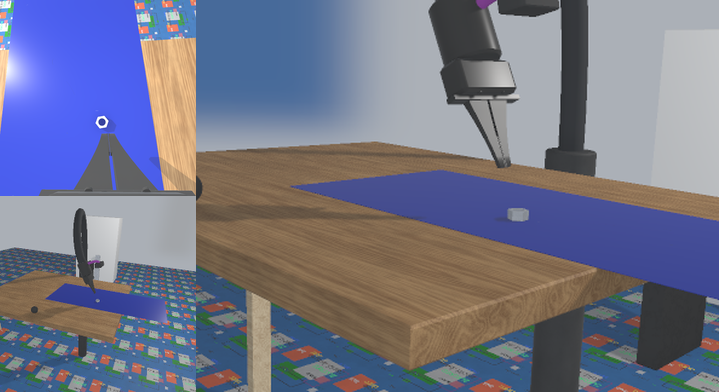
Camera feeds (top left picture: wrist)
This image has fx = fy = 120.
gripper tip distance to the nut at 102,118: 5.0 cm
